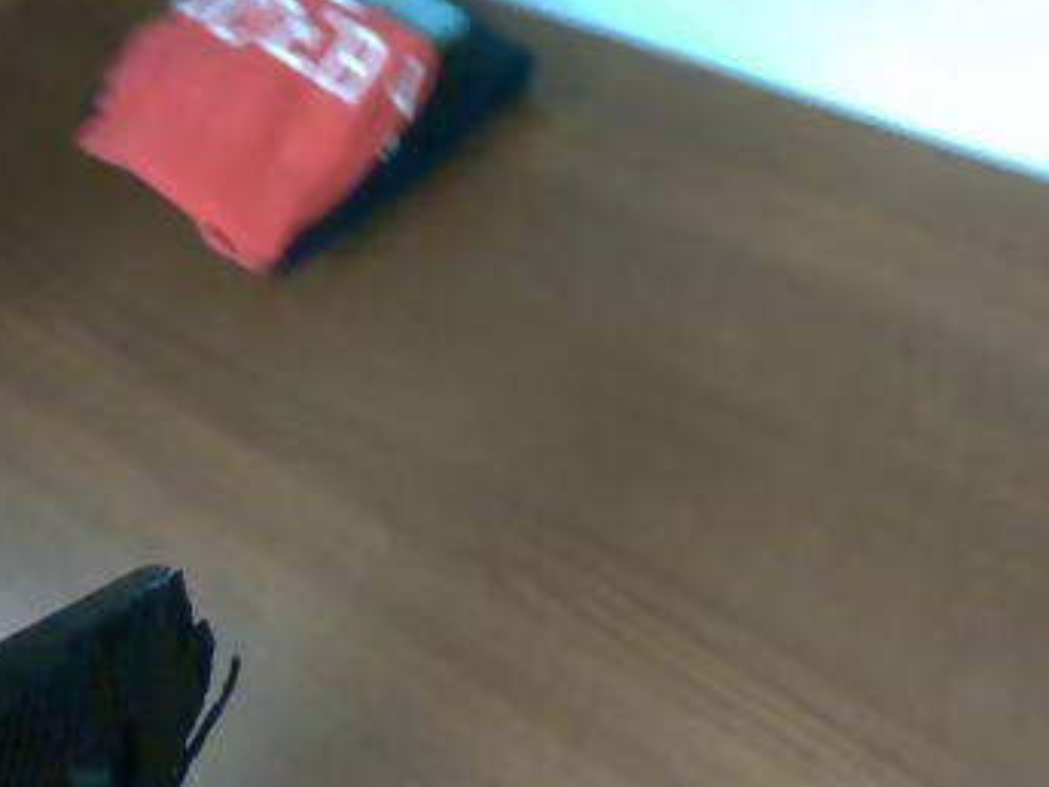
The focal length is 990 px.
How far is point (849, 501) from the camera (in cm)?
58.5
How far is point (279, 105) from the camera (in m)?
0.700
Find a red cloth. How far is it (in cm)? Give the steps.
Location: (269, 89)
Edges: (155, 19), (365, 176)
Span in the image = sqrt((365 - 155)^2 + (176 - 19)^2) = 262 px
Real span ≈ 19.6 cm
Distance from the camera = focal length * real span / span in the image = 990 * 19.6 / 262 = 74.1 cm
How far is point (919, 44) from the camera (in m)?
0.669
